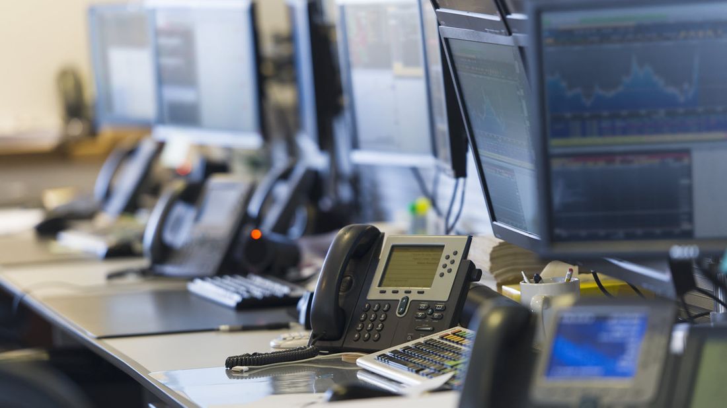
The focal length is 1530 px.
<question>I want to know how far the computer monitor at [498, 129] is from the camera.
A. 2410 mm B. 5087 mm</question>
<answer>A</answer>
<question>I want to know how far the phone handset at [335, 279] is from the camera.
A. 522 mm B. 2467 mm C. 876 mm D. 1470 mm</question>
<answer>B</answer>
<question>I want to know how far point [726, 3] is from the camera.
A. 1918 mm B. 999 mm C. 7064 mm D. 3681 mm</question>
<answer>A</answer>
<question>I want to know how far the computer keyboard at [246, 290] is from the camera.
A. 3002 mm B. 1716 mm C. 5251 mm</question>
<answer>A</answer>
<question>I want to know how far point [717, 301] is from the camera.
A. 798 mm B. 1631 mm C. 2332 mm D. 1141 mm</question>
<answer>C</answer>
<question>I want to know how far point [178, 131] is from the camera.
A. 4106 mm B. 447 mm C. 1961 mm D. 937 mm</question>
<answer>A</answer>
